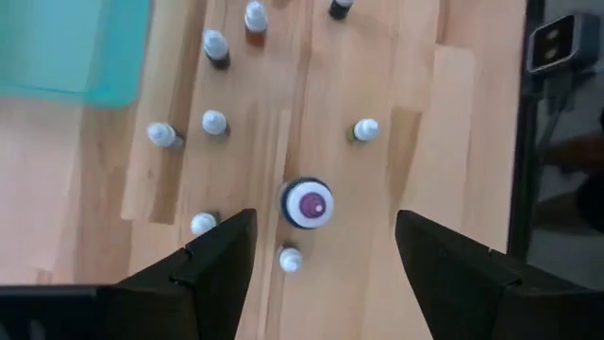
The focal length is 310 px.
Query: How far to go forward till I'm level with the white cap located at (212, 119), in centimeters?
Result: 12.9 centimeters from the fingertips.
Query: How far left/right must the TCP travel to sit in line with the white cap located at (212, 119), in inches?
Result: Something like 3.1 inches left.
